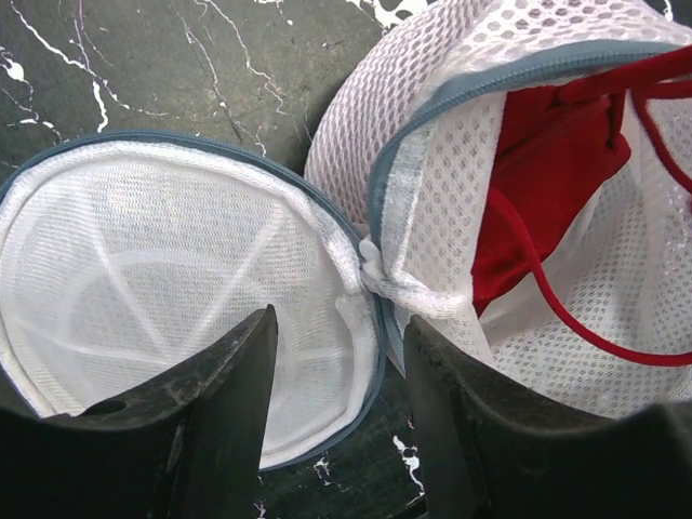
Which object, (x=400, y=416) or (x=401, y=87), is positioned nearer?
(x=401, y=87)

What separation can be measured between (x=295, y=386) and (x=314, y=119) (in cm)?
12.0

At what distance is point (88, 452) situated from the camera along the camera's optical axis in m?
0.045

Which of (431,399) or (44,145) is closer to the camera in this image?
(431,399)

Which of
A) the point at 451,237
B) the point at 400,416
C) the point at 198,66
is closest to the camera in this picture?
the point at 451,237

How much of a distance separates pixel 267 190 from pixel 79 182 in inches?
2.55

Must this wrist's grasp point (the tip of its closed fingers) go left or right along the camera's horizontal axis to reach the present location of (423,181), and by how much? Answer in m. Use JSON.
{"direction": "right", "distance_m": 0.022}

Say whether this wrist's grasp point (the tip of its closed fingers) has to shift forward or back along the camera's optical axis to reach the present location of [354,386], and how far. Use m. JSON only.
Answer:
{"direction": "forward", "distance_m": 0.027}

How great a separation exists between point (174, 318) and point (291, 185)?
71mm

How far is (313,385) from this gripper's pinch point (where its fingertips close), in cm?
4.5

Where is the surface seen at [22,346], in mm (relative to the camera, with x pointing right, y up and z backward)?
(-127, -34, -180)

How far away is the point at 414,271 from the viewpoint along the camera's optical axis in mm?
134

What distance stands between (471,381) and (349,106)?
0.115 m

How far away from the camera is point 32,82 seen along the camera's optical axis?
185 millimetres

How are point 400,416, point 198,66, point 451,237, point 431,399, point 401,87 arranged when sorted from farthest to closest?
point 400,416 > point 198,66 > point 401,87 > point 451,237 > point 431,399

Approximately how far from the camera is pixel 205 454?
3.03 inches

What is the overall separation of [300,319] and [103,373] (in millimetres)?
84

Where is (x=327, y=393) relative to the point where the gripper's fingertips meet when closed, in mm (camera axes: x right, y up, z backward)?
(-5, -32, -32)

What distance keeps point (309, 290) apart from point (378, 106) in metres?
0.066

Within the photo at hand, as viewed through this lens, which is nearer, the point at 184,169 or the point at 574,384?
the point at 184,169

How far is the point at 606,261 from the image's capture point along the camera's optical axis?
190 millimetres

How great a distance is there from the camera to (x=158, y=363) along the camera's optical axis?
18.0cm

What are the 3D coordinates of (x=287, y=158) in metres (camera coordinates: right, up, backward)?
(-0.027, 0.047, -0.218)

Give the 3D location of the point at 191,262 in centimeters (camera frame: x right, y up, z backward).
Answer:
(-5.3, -0.1, -16.2)

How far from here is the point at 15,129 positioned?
0.611 feet

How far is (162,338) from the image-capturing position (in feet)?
0.578

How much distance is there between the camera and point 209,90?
0.669 ft
